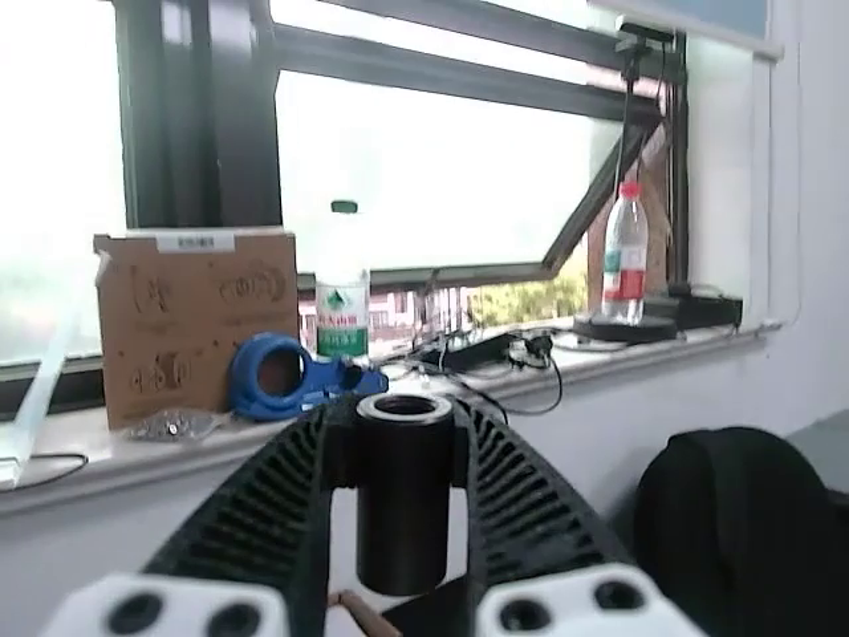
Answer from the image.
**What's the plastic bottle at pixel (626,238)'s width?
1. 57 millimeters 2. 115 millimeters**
1. 57 millimeters

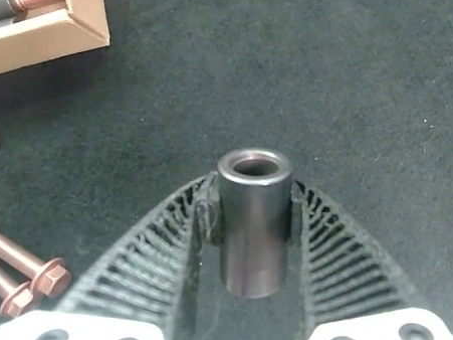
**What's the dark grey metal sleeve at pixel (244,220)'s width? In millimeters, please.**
18 millimeters

